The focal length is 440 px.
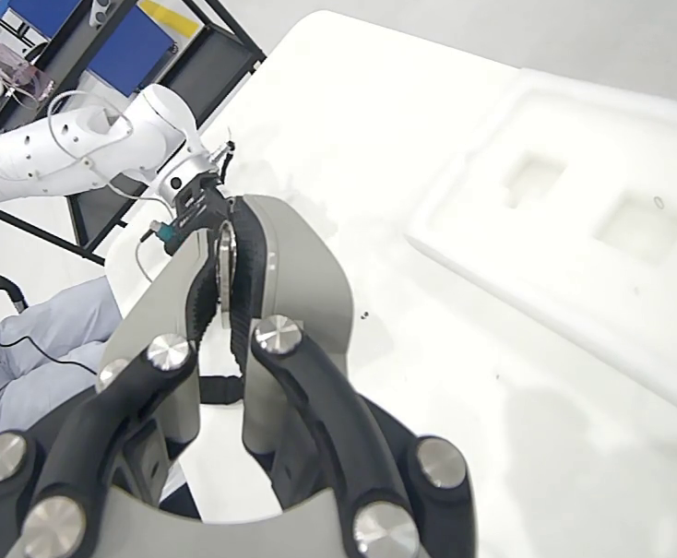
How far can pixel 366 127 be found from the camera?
1.880ft

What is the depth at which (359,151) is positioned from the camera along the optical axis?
1.862 ft

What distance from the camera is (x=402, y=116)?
1.810 ft

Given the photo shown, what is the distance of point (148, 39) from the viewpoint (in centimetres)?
171.2

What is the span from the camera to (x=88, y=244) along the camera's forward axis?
1.048 meters

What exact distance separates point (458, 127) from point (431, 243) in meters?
0.158

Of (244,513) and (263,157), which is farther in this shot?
(263,157)

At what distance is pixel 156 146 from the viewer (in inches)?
17.80

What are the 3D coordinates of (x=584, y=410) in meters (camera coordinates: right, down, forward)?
(0.186, 0.100, 0.385)

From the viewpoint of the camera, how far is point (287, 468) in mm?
89

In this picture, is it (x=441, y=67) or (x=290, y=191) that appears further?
(x=290, y=191)

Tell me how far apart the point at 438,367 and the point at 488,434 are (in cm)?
6.7

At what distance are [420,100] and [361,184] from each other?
4.91 inches

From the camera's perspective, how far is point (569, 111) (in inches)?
16.62

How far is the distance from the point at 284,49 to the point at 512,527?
69.5 cm

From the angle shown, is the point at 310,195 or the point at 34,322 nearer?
the point at 310,195

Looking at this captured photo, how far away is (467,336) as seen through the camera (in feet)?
1.452

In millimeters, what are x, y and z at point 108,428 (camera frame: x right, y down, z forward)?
(-36, 24, 66)

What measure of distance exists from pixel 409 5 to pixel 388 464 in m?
1.610

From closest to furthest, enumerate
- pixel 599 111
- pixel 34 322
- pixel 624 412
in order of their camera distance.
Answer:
pixel 624 412 < pixel 599 111 < pixel 34 322

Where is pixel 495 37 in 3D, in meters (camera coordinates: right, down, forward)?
(0.424, -0.646, 1.204)

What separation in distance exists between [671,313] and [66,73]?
108.1 cm

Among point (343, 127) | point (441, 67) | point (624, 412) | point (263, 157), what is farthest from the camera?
point (263, 157)
